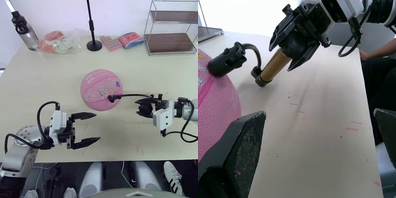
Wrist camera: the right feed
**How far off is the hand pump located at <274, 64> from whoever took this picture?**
323mm

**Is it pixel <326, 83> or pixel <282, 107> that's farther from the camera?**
Pixel <326, 83>

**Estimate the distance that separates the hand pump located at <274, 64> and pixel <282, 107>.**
84mm

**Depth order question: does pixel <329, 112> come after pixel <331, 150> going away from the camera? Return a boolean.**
True

